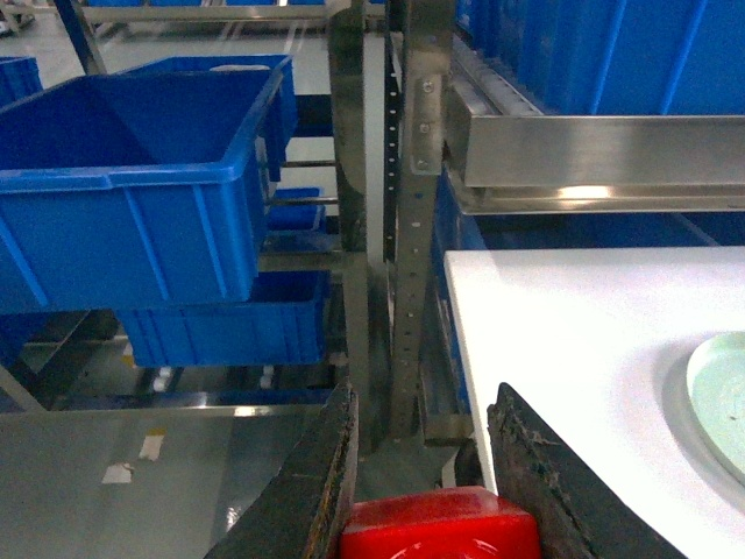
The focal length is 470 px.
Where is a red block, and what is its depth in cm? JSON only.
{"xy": [441, 528], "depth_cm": 7.3}
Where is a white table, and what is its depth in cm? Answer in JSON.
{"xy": [582, 338], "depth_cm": 47.6}
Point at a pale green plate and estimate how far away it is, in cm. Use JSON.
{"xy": [722, 402], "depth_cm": 41.3}
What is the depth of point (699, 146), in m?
0.426
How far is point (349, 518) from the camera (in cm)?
8.2
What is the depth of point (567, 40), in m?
0.408
